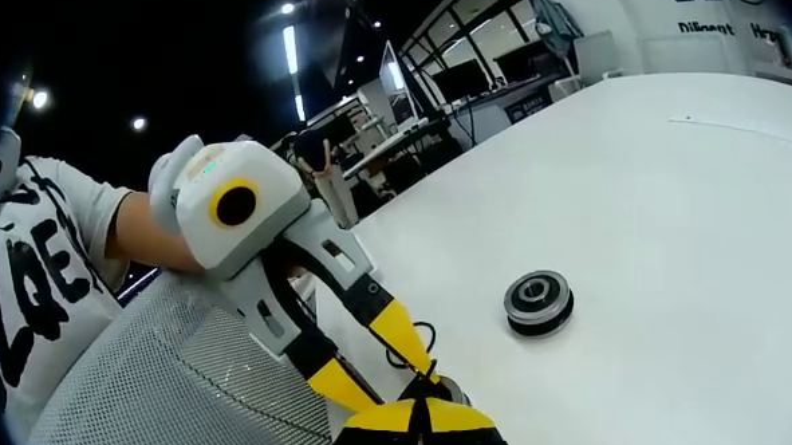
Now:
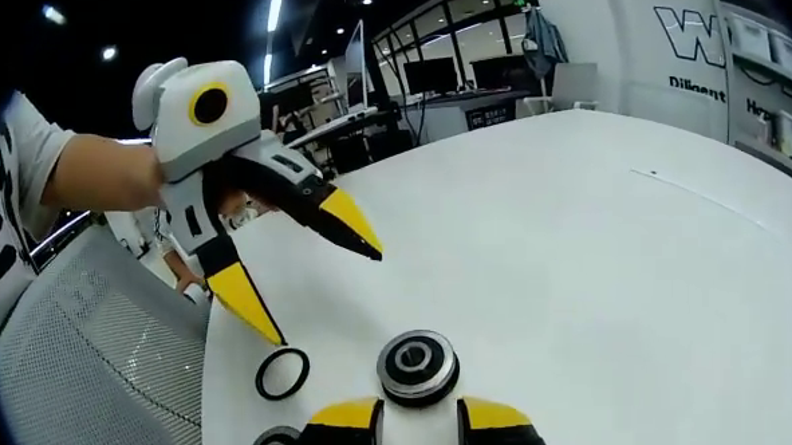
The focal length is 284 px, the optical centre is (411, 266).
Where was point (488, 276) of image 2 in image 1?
[576, 228]
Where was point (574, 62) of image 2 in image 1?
[588, 34]
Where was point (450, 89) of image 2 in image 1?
[483, 89]
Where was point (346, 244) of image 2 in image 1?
moved
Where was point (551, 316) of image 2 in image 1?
[636, 244]
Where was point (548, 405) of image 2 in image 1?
[653, 308]
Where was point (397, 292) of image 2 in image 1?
[502, 257]
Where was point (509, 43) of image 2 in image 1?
[524, 31]
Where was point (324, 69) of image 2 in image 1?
[356, 98]
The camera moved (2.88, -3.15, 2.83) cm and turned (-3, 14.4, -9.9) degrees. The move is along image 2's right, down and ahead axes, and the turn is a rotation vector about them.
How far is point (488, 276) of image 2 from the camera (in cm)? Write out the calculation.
Match in image 1: (576, 228)
Lens distortion: too large to triangulate
Depth: about 20.5 cm
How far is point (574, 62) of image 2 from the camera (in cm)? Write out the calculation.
Match in image 1: (588, 34)
Lens distortion: too large to triangulate
Depth: about 149.2 cm
